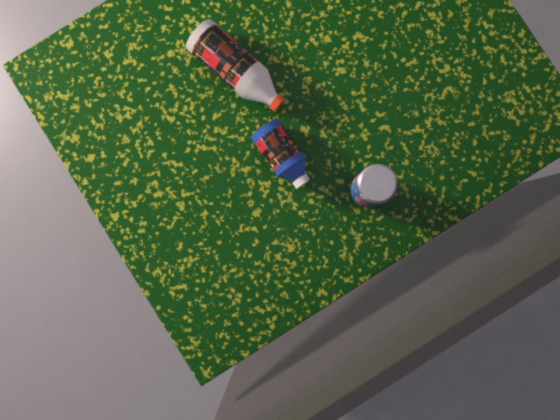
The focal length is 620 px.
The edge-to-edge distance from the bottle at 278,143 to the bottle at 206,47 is 1.4 cm.
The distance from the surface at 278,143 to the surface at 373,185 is 18.8 cm.
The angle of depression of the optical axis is 87°.
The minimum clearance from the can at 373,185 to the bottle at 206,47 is 18.9 cm.
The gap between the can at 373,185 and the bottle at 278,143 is 7.7 cm.
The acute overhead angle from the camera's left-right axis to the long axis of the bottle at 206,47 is 42°.
